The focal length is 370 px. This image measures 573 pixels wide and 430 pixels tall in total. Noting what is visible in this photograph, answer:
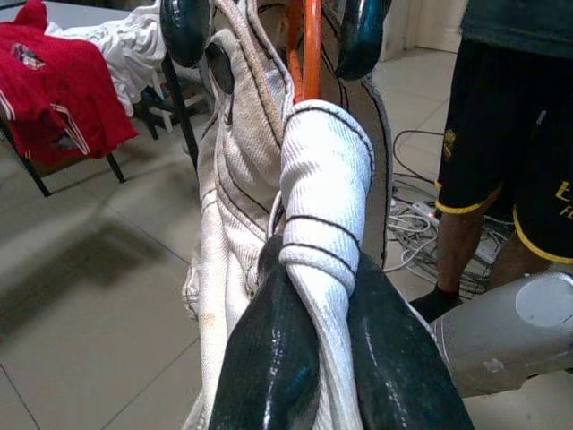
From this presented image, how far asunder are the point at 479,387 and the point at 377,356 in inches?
15.63

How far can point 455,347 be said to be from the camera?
0.379m

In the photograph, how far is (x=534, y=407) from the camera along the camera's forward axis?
2.696 ft

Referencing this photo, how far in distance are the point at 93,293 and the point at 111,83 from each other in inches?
25.17

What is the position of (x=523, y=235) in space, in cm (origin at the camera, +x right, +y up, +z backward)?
(41.5, -3.5, -64.4)

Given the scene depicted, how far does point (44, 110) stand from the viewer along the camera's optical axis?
660mm

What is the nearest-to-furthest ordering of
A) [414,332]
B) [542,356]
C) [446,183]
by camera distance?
[414,332] < [542,356] < [446,183]

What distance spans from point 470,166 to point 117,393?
3.070 ft

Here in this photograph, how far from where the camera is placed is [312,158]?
7.4 centimetres

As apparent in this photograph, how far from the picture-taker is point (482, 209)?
767 millimetres

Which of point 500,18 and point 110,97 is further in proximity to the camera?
point 110,97

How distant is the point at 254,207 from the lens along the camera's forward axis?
137 millimetres

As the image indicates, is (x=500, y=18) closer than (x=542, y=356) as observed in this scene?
No

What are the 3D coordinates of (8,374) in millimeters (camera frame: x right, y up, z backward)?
(-712, -399, -908)

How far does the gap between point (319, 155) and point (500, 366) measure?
369 millimetres

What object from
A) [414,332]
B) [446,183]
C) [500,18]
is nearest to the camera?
[414,332]

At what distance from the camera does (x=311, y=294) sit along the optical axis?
61 mm

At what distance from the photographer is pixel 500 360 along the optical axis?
0.343 meters

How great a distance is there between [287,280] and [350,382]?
20mm

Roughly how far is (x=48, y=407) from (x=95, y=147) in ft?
2.050

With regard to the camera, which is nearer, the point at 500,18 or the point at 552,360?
the point at 552,360

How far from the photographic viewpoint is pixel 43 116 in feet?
2.203

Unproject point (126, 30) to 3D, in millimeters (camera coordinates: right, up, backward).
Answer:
(-356, 401, -779)
